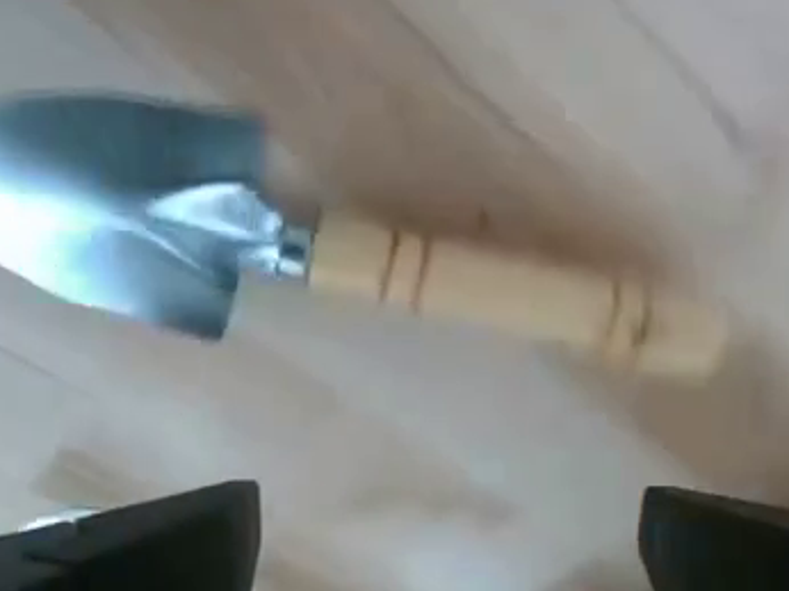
Estimate the wooden tool handle at pixel column 441, row 279's real width, not how big it looks in the image. Measure in m. Number only.
Answer:
0.017
How far does the camera sit from the blade at pixel column 55, row 172 (m)? Number only.
Answer:
0.156
